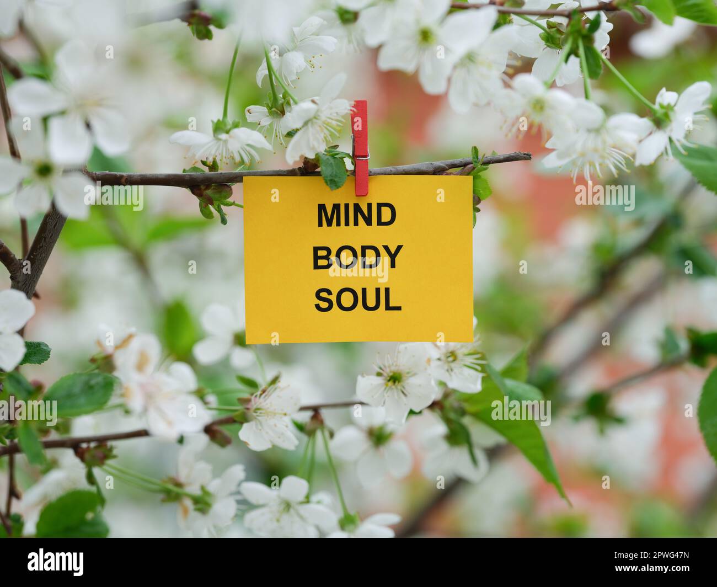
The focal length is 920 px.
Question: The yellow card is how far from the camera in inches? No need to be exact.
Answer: 13

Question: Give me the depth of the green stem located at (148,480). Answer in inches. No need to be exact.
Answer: 14

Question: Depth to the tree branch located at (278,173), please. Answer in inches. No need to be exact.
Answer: 13

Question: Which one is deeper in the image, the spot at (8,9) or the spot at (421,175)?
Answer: spot at (421,175)

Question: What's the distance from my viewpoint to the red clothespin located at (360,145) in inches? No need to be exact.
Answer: 13

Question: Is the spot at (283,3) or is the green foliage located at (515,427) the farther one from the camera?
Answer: green foliage located at (515,427)

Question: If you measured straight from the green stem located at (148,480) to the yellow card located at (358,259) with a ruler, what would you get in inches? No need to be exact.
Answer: 5

